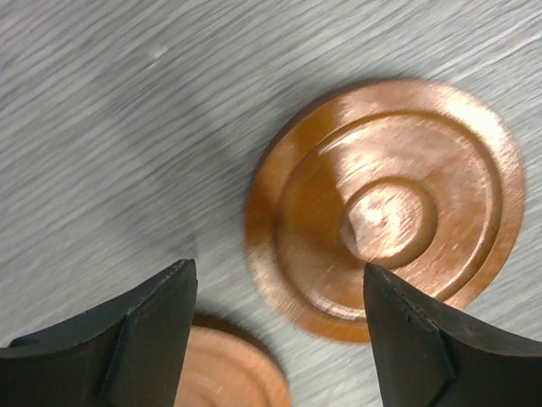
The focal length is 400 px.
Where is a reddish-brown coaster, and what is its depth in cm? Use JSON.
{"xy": [388, 187], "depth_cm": 14.8}
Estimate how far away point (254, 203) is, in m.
0.142
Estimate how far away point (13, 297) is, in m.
0.155
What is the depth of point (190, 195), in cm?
14.6
